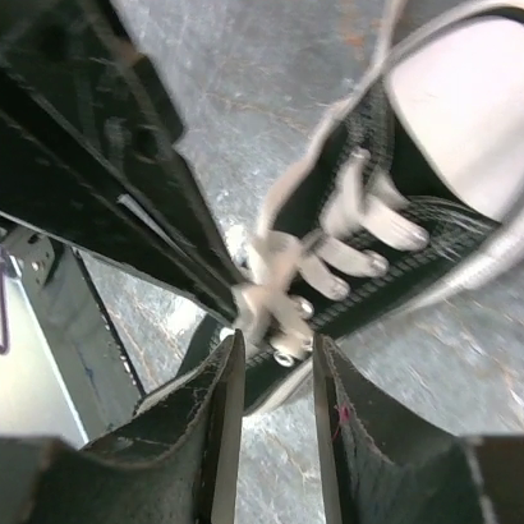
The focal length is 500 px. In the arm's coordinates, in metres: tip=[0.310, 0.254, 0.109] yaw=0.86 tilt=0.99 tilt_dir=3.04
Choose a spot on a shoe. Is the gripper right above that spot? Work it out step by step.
Shoe: pixel (479, 127)
Spot straight below the gripper: (390, 315)
Gap right in the image ≈ 0.040 m
Gap up in the image ≈ 0.066 m
Image right, in the arm's axes = (cos(yaw), sin(yaw)) = (cos(0.86), sin(0.86)) = (0.652, 0.758)
Image up, in the arm's axes = (-sin(yaw), cos(yaw)) = (-0.758, 0.652)
Move = gap right × image right + gap up × image up = 0.040 × (0.652, 0.758) + 0.066 × (-0.758, 0.652) = (-0.024, 0.073) m
Goal = tip + move = (0.310, 0.254) + (-0.024, 0.073) = (0.286, 0.327) m
Length of the move = √((-0.024)² + 0.073²) = 0.077 m
Lined up (within 0.02 m)? 0.077 ≥ 0.02, so no
